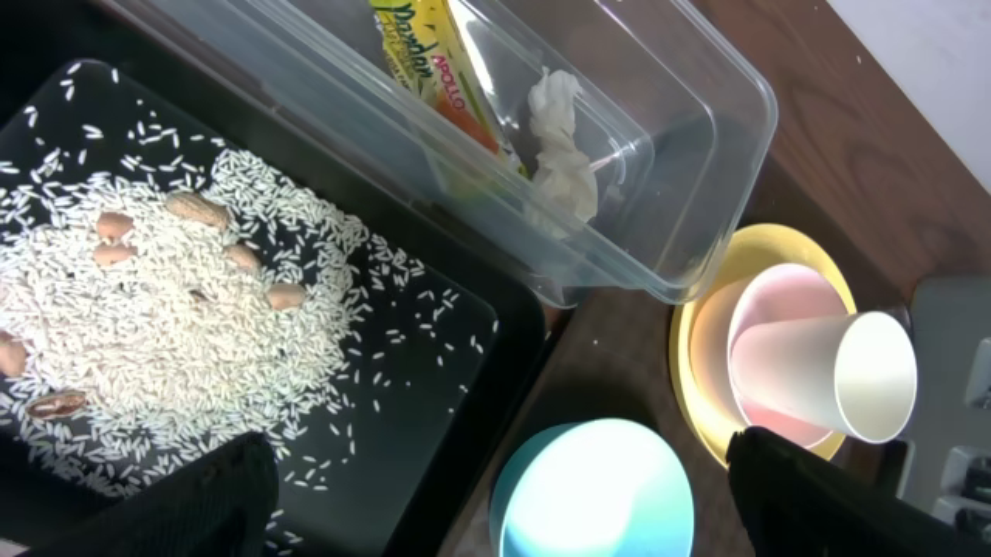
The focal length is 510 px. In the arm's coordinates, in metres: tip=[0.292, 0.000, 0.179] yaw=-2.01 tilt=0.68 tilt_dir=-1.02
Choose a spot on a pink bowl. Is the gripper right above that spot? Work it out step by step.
Pink bowl: at (790, 293)
Spot straight below the gripper: (352, 373)
Gap right in the image ≈ 0.280 m
Gap up in the image ≈ 0.050 m
Image right, in the arm's axes = (cos(yaw), sin(yaw)) = (cos(-2.01), sin(-2.01)) = (-0.425, -0.905)
Image up, in the arm's axes = (-sin(yaw), cos(yaw)) = (0.905, -0.425)
Move = gap right × image right + gap up × image up = 0.280 × (-0.425, -0.905) + 0.050 × (0.905, -0.425) = (-0.074, -0.275) m
New position = tip + move = (0.292, 0.000) + (-0.074, -0.275) = (0.218, -0.275) m
Length of the move = √((-0.074)² + (-0.275)²) = 0.285 m
Lined up (within 0.02 m)? 0.285 ≥ 0.02, so no
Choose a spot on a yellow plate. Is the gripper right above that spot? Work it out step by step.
Yellow plate: at (765, 245)
Spot straight below the gripper: (352, 373)
Gap right in the image ≈ 0.288 m
Gap up in the image ≈ 0.086 m
Image right, in the arm's axes = (cos(yaw), sin(yaw)) = (cos(-2.01), sin(-2.01)) = (-0.425, -0.905)
Image up, in the arm's axes = (-sin(yaw), cos(yaw)) = (0.905, -0.425)
Move = gap right × image right + gap up × image up = 0.288 × (-0.425, -0.905) + 0.086 × (0.905, -0.425) = (-0.045, -0.297) m
New position = tip + move = (0.292, 0.000) + (-0.045, -0.297) = (0.247, -0.297) m
Length of the move = √((-0.045)² + (-0.297)²) = 0.300 m
Lined up (within 0.02 m)? 0.300 ≥ 0.02, so no
